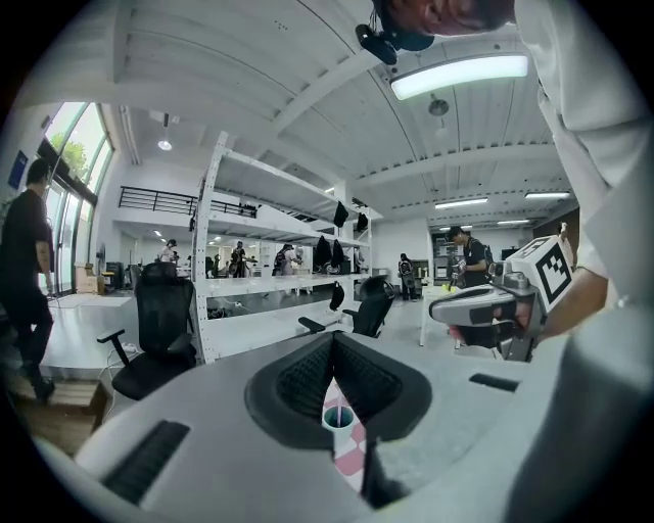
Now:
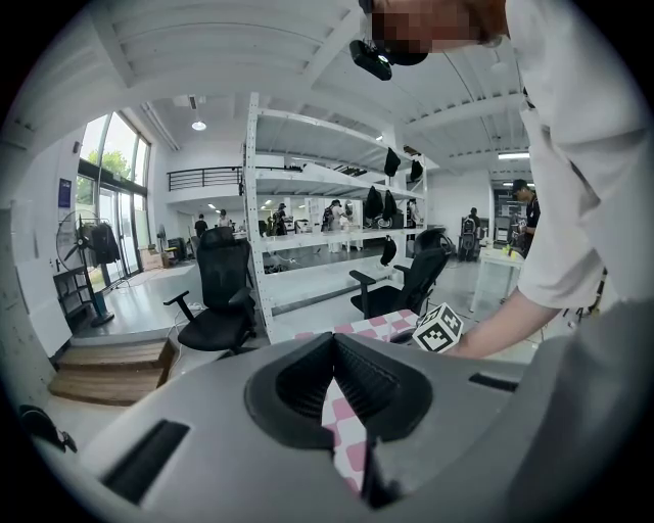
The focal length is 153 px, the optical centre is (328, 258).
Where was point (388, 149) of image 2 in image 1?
[338, 203]
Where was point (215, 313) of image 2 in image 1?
[152, 359]
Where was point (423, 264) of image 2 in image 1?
[369, 308]
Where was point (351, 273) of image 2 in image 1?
[300, 320]
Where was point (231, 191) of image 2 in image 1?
[181, 221]
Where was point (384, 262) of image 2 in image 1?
[333, 306]
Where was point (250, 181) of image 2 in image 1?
[203, 220]
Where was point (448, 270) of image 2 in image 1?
[394, 309]
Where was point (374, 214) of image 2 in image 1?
[323, 260]
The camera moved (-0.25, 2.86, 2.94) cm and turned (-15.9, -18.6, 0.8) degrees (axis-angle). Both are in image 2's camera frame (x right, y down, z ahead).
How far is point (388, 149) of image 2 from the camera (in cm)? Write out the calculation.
Same point in image 1: (338, 203)
Lens distortion: too large to triangulate
Depth by eye ≈ 118.6 cm
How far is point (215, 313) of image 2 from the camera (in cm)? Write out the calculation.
Same point in image 1: (152, 359)
Lens distortion: too large to triangulate
Depth by eye ≈ 106.1 cm
